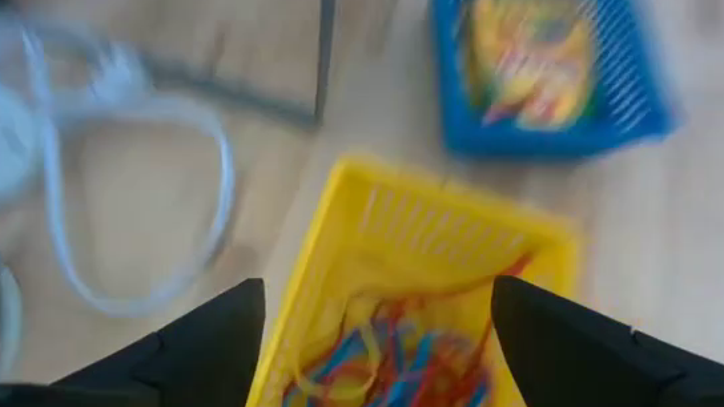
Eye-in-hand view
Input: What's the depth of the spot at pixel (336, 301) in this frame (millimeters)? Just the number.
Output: 220
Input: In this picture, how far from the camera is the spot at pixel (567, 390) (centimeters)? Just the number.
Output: 7.8
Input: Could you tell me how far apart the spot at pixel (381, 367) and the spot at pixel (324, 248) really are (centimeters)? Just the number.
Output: 6.0
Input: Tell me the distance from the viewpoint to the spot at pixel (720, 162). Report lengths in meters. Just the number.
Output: 0.287
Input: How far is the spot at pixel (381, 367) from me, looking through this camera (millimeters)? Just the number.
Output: 193
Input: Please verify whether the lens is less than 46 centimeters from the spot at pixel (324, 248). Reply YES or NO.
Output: YES
